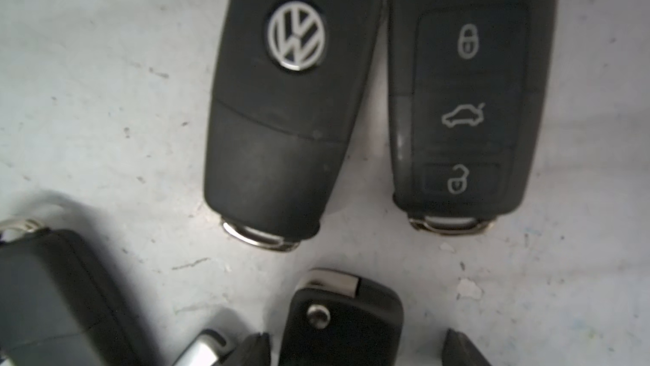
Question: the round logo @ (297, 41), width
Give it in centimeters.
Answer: 1.3

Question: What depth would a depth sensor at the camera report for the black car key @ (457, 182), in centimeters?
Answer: 6.5

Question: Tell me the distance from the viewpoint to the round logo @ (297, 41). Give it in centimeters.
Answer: 6.1

